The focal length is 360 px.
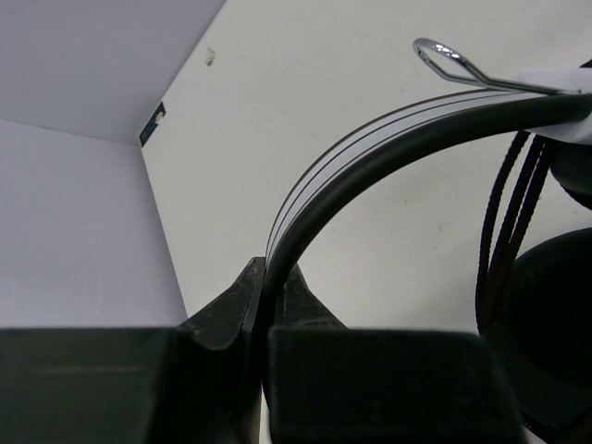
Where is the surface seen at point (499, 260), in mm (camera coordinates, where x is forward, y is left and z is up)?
(162, -94, -16)

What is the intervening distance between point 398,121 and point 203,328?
7.8 centimetres

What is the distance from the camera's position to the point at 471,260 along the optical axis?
0.333 m

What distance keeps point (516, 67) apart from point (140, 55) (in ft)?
1.859

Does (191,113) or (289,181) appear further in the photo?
(191,113)

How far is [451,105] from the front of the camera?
0.325ft

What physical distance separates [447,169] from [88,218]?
0.583 metres

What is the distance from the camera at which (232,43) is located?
575mm

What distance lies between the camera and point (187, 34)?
616mm

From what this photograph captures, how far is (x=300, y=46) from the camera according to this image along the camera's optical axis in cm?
47.9

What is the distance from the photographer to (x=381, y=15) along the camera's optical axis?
402 mm

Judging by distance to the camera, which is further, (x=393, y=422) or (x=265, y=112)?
(x=265, y=112)

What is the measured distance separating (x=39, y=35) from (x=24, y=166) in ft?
0.693

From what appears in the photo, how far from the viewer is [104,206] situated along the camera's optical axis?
2.200 ft

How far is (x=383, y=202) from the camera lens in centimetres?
39.4

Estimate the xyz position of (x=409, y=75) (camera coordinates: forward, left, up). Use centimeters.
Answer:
(37.8, -12.6, 15.8)

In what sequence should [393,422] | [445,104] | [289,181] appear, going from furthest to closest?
[289,181], [445,104], [393,422]
